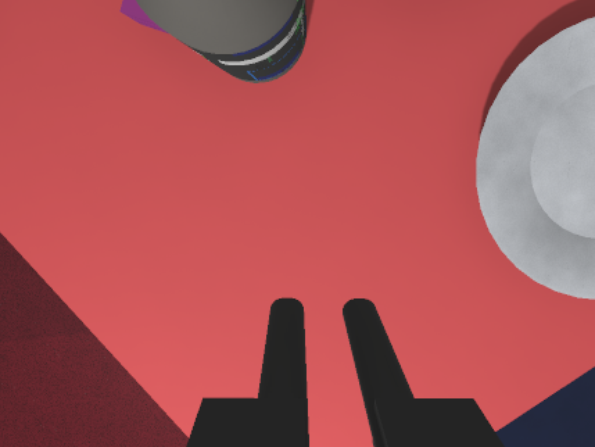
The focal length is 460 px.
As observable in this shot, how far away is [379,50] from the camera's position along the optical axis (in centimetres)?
28.4

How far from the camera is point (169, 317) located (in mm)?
324

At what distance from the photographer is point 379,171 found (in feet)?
0.982

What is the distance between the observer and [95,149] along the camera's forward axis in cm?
30.2

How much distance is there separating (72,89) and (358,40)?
0.598 ft

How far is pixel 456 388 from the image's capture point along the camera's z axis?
0.328 metres

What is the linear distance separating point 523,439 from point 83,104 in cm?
48.1

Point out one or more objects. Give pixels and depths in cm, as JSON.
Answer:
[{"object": "bottle", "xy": [225, 3], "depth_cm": 14.2}, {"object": "plate", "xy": [581, 160], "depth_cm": 29.0}]

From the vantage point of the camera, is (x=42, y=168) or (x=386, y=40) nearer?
(x=386, y=40)

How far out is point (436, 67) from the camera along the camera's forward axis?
285 mm

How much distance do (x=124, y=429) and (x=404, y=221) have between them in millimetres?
1186

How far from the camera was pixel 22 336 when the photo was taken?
1183 millimetres

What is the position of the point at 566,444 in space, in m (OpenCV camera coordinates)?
(0.242, 0.198, 0.415)

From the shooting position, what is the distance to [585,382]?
455mm

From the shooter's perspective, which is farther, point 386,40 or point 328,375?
point 328,375

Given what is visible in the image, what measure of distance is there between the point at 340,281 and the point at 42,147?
0.701ft

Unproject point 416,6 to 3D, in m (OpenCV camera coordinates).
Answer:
(0.073, -0.133, 0.279)
